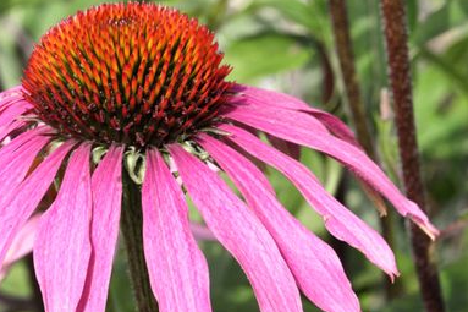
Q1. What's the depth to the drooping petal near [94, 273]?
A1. Around 231 millimetres.

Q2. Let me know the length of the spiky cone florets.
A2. Around 36 millimetres.

